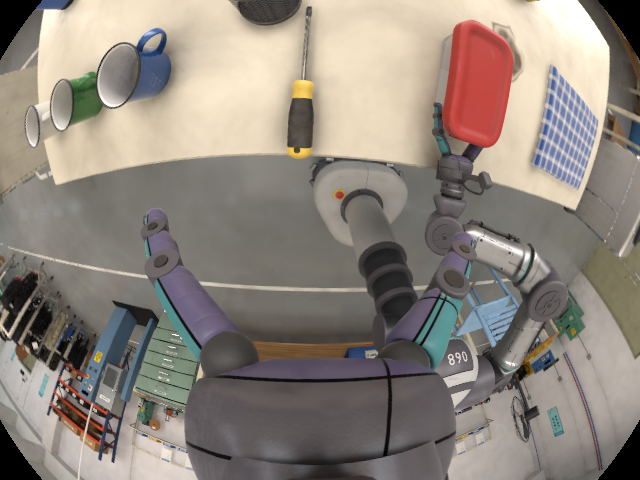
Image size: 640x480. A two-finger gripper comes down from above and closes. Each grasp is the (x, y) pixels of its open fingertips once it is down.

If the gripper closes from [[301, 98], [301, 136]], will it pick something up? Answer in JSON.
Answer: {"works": false, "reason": "too_narrow"}

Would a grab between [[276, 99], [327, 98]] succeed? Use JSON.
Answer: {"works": true}

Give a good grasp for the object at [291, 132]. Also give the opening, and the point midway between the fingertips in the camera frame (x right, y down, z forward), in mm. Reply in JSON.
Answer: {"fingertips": [[281, 117], [321, 119]], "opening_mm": 53, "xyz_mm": [-24, -159, 257]}

